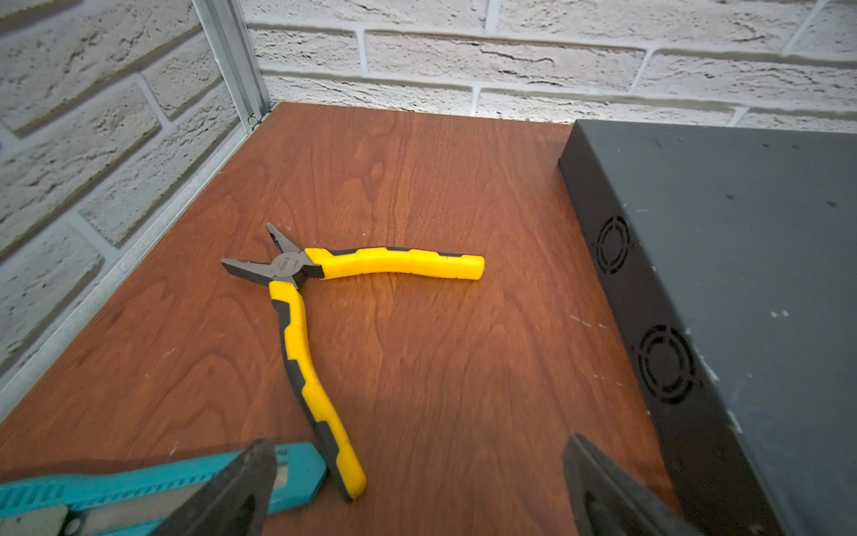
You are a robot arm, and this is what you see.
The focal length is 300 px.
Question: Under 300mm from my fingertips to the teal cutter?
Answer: Yes

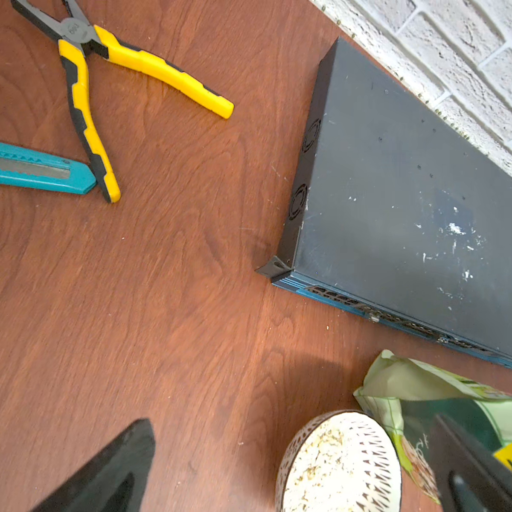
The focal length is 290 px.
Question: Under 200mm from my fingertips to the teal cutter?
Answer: No

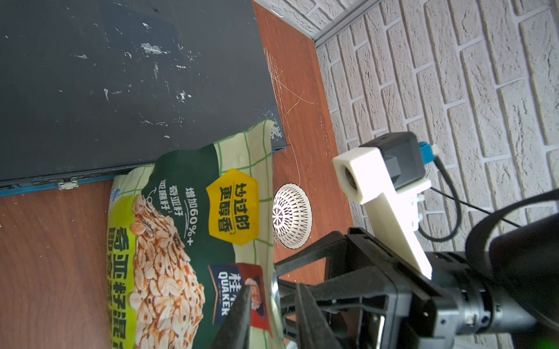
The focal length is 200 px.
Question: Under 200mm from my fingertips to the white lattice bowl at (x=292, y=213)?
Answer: No

